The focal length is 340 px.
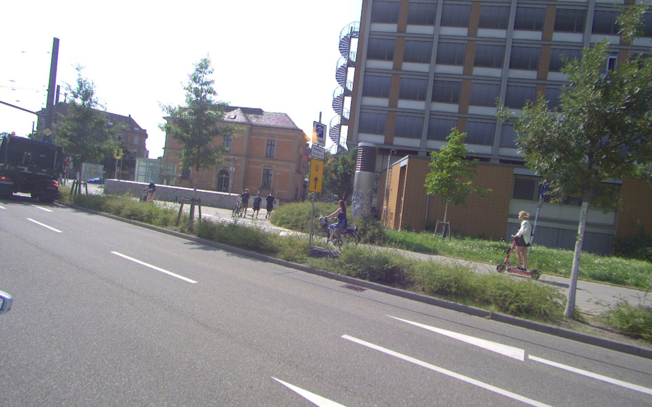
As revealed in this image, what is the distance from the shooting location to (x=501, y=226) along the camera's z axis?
20497 millimetres

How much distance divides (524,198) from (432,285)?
55.4 feet

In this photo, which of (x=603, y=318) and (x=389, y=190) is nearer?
(x=603, y=318)

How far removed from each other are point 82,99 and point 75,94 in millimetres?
368

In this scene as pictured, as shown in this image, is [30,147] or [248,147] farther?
[248,147]

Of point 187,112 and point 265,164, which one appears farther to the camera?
point 265,164

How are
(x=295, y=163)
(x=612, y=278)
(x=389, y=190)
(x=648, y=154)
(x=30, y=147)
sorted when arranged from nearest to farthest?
1. (x=648, y=154)
2. (x=612, y=278)
3. (x=30, y=147)
4. (x=389, y=190)
5. (x=295, y=163)

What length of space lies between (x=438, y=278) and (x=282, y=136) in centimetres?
4278

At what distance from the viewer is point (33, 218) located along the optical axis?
11024 mm

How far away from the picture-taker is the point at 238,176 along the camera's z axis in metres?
47.0

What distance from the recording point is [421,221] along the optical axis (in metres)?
21.4

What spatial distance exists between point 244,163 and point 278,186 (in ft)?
18.5

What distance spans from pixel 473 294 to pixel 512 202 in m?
16.4

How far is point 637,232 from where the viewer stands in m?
19.1

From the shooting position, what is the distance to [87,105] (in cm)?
1893

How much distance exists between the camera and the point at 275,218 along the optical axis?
18652 mm

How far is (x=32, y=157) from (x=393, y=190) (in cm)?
2188

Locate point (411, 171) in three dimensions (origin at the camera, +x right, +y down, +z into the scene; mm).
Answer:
(5357, -2570, 21485)

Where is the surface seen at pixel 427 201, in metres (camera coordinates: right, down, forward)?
(6.34, -0.69, 21.35)

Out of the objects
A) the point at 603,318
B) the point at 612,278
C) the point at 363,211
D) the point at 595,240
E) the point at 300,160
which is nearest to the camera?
the point at 603,318

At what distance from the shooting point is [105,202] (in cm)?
1578

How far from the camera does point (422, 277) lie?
7.10 meters

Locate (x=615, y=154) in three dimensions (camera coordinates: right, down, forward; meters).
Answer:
(4.97, -0.97, 5.78)
